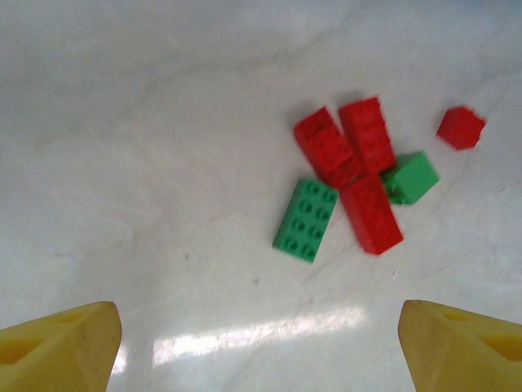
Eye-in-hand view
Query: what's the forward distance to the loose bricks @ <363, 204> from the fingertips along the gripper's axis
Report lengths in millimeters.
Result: 172 mm
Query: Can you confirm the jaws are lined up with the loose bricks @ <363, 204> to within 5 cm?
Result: no
